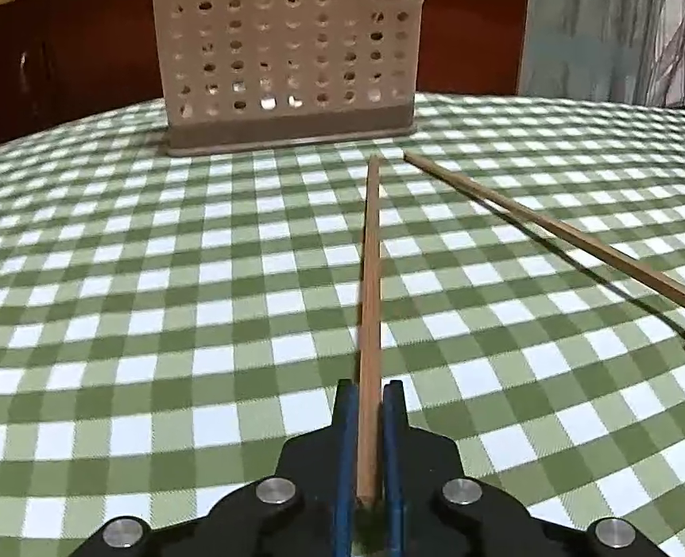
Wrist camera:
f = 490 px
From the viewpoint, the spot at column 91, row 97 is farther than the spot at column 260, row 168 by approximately 318 mm.
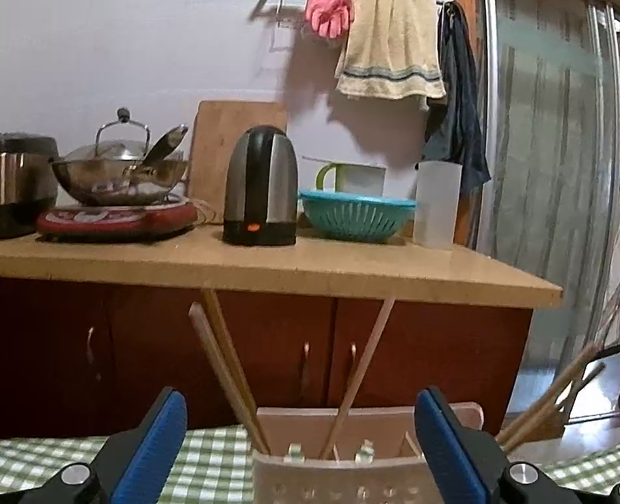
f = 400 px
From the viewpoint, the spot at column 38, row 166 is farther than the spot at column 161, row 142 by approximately 149 mm.
